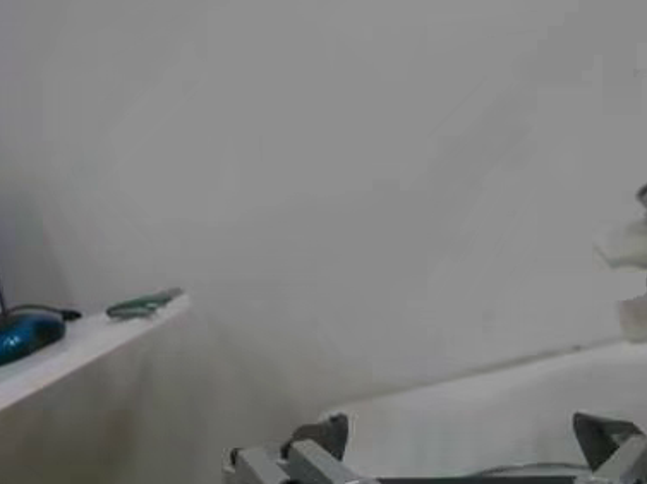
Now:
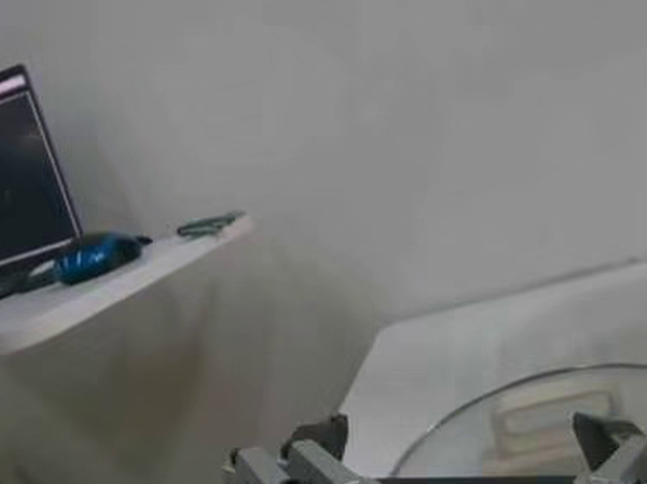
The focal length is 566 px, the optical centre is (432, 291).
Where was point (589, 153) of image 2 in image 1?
[533, 243]
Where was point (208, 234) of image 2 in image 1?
[140, 316]
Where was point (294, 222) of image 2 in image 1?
[236, 299]
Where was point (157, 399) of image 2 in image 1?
[75, 482]
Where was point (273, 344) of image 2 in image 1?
[208, 424]
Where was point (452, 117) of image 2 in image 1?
[400, 203]
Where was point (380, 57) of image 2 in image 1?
[330, 142]
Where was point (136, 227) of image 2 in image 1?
[67, 298]
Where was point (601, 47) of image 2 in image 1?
[545, 144]
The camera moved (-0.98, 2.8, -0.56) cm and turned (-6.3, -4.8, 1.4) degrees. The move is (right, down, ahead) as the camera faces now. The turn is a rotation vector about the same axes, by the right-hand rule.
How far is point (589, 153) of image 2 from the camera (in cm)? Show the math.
In image 1: (533, 243)
Lens distortion: small
Without the rotation = (533, 243) rotated by (6.3, 4.8, -1.4) degrees = (583, 175)
Disparity in y = 175 - 153 = 22 px
Pixels from centre = 175 - 291 = -116 px
Depth = (focal length × move down - pixels from centre × move ahead) / disparity = (566 × 2.8 - (-116) × (-0.56)) / 22 = (1584.8 - 64.96) / 22 = 1519.84 / 22 = 69.1 cm
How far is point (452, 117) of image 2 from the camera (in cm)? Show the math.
In image 1: (400, 203)
Lens distortion: small
Without the rotation = (400, 203) rotated by (6.3, 4.8, -1.4) degrees = (444, 138)
Disparity in y = 138 - 117 = 21 px
Pixels from centre = 138 - 291 = -153 px
Depth = (focal length × move down - pixels from centre × move ahead) / disparity = (566 × 2.8 - (-153) × (-0.56)) / 21 = (1584.8 - 85.68) / 21 = 1499.12 / 21 = 71.4 cm
